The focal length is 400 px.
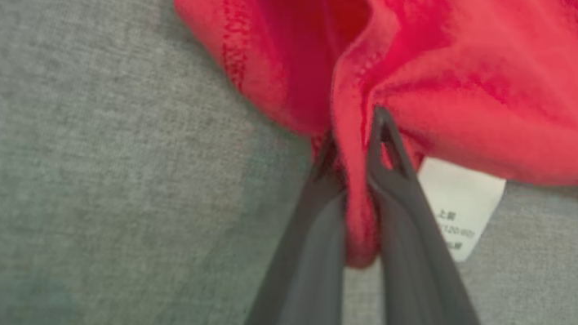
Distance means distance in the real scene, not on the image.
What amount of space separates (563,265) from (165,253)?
0.162 meters

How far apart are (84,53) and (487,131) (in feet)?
0.392

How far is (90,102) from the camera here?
9.3 centimetres

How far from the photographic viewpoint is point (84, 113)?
0.093 metres

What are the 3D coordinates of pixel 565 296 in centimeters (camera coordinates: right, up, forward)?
(11.9, -5.9, 16.5)

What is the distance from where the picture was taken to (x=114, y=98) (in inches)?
3.76

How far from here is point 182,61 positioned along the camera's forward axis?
0.101 m

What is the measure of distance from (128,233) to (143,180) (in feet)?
0.039

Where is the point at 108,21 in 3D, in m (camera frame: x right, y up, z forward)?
(-0.042, 0.033, 0.094)

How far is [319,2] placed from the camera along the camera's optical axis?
0.351 ft

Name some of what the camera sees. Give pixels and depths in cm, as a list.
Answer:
- red hem [284, 37]: 10.8 cm

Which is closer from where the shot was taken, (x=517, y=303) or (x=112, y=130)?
(x=112, y=130)

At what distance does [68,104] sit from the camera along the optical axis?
0.301 feet

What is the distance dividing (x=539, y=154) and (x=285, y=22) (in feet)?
0.351

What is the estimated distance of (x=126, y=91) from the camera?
96 millimetres

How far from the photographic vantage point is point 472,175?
0.451 ft
